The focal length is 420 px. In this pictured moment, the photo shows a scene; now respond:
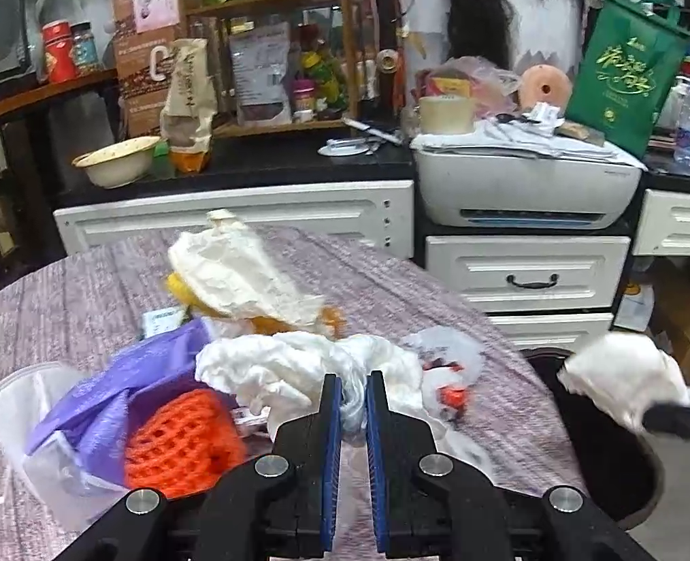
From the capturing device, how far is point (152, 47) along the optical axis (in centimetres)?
81.5

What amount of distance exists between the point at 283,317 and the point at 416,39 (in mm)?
851

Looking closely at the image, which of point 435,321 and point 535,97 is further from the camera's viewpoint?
point 535,97

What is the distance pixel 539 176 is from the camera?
2.024 feet

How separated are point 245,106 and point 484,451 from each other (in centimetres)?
84.6

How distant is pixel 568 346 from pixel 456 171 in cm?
49.3

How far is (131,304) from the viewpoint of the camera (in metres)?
0.44

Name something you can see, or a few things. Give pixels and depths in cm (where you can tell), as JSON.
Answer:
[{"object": "orange foam net", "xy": [182, 442]}, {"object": "grey printer", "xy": [523, 182], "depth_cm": 63.0}, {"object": "crumpled white plastic bag", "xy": [284, 367], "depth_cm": 11.8}]

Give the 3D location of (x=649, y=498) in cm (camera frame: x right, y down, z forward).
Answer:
(34.5, 24.9, 33.3)

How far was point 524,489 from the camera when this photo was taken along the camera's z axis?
0.22 m

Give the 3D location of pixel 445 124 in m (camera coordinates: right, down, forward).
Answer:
(0.173, -0.270, 0.674)

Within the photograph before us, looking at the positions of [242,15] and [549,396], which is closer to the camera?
[549,396]

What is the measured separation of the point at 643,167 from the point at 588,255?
0.697 feet

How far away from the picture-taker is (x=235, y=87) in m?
0.87

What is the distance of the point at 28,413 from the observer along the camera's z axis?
18.6 cm

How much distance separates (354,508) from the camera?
0.748ft

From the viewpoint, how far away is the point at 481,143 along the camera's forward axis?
0.62 metres

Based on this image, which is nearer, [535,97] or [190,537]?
[190,537]
